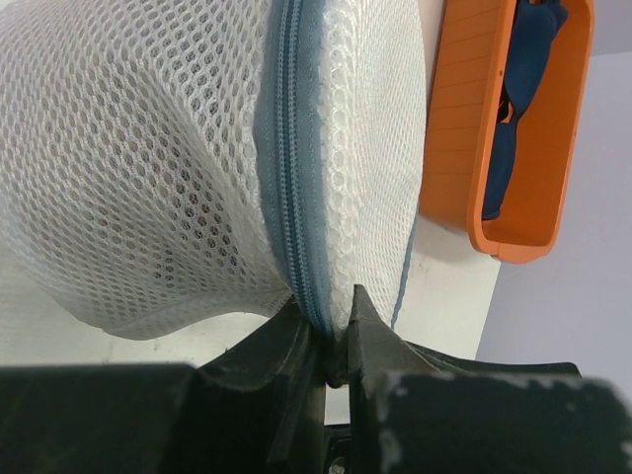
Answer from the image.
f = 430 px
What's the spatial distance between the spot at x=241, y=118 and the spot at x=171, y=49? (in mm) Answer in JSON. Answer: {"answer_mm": 30}
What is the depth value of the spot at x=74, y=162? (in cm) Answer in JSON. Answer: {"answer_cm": 12.5}
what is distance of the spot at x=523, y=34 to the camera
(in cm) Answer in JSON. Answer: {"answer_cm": 51.9}
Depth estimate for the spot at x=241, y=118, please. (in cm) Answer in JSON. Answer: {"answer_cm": 9.7}
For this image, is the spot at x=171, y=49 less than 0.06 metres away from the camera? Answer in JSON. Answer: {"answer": false}
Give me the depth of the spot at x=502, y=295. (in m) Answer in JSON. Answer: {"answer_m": 0.789}
